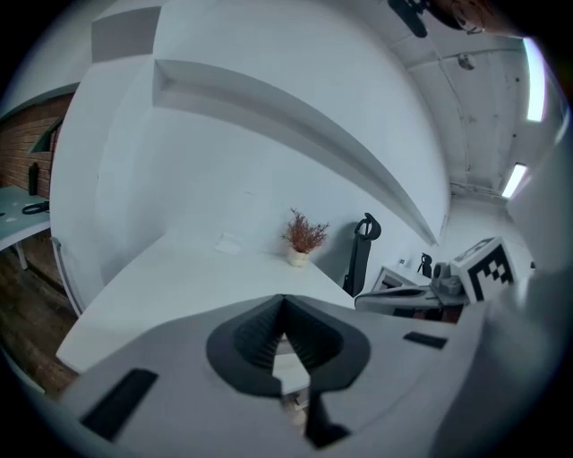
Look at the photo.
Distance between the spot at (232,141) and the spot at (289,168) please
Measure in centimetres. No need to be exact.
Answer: about 30 cm
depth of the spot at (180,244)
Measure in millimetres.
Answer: about 482 mm
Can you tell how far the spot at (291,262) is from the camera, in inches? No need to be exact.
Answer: about 26 in
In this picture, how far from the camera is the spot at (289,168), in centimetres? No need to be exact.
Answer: about 65 cm
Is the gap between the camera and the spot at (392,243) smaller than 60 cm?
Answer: no
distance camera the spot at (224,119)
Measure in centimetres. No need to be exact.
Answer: about 47 cm
